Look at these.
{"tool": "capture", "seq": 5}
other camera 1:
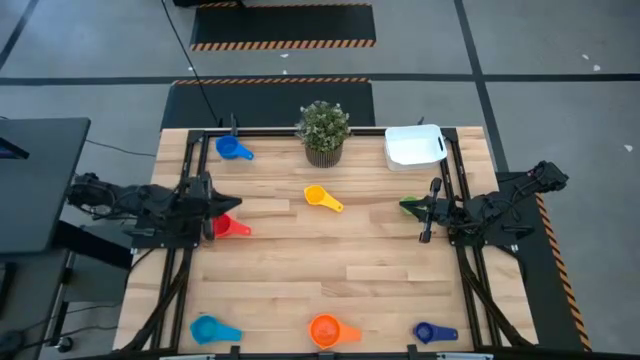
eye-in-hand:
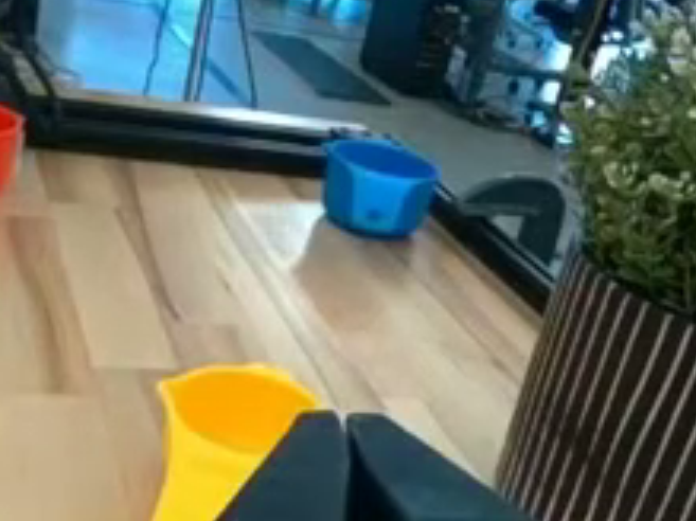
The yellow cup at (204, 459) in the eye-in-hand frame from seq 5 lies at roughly 360 millimeters from the camera.
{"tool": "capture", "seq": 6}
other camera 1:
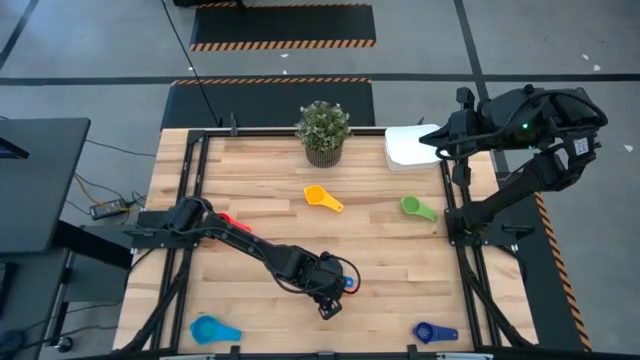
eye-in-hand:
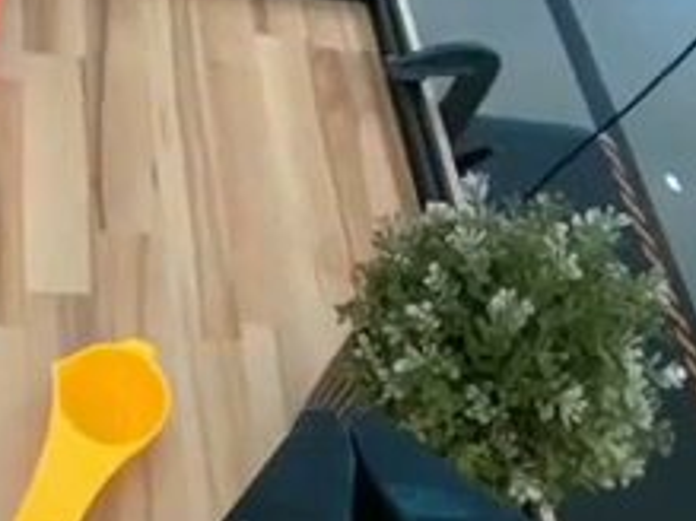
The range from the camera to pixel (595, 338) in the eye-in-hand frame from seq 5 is 391 millimeters.
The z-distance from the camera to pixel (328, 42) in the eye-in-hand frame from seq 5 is 6179 millimeters.
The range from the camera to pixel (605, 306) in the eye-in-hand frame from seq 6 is 488 millimeters.
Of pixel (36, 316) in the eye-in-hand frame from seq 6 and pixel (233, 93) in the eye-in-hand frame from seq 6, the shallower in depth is pixel (36, 316) in the eye-in-hand frame from seq 6.
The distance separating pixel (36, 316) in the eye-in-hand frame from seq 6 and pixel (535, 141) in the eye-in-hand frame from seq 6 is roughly 1743 millimeters.
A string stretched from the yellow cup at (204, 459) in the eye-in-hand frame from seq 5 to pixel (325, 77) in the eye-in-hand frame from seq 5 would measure 5201 millimeters.
